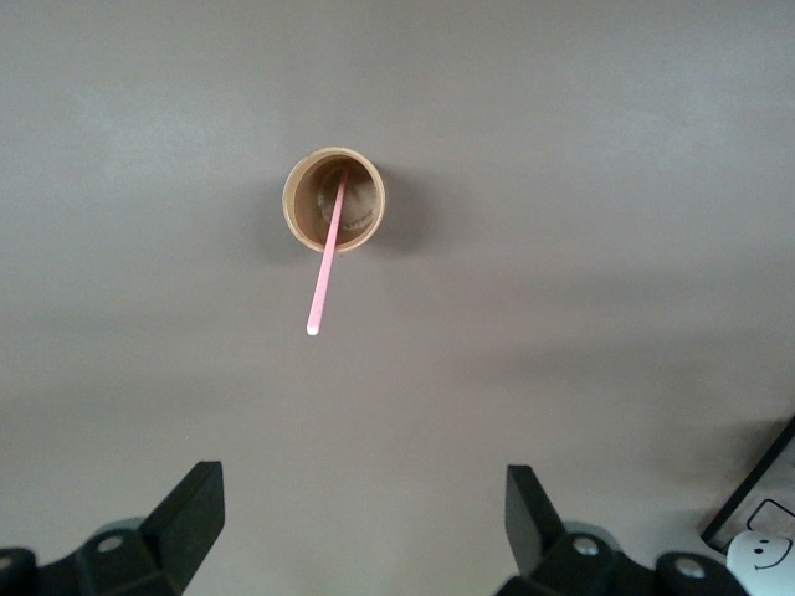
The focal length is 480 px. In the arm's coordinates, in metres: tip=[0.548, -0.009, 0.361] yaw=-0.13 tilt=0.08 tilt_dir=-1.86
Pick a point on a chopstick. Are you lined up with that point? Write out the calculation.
Chopstick: pixel (327, 261)
Spot straight below the gripper: (391, 289)
Gap right in the image ≈ -0.045 m
Gap up in the image ≈ 0.049 m
Image right, in the arm's axes = (cos(yaw), sin(yaw)) = (cos(-0.13), sin(-0.13)) = (0.992, -0.130)
Image up, in the arm's axes = (-sin(yaw), cos(yaw)) = (0.130, 0.992)
Move = gap right × image right + gap up × image up = -0.045 × (0.992, -0.130) + 0.049 × (0.130, 0.992) = (-0.038, 0.054) m
Goal = tip + move = (0.548, -0.009) + (-0.038, 0.054) = (0.510, 0.045) m
Distance to move = √((-0.038)² + 0.054²) = 0.066 m
Lined up (within 0.02 m)? 0.066 ≥ 0.02, so no
